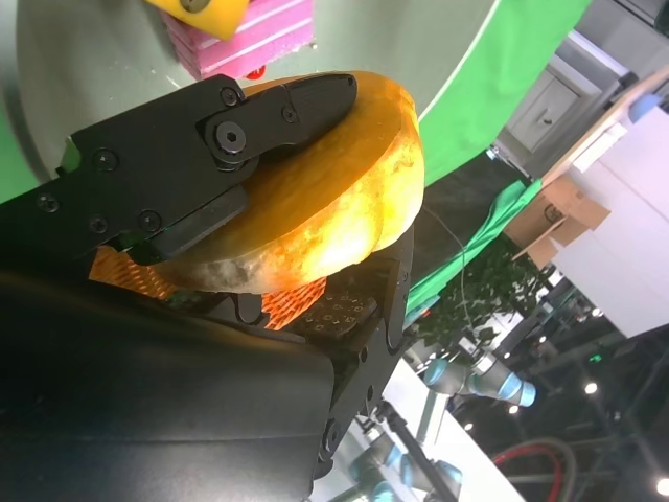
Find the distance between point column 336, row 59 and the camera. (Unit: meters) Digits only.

0.233

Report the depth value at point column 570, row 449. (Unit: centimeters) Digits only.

506.6

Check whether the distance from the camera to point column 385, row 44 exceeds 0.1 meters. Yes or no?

yes

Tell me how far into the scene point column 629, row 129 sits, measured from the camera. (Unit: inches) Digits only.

83.2

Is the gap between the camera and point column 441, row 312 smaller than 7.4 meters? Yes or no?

yes

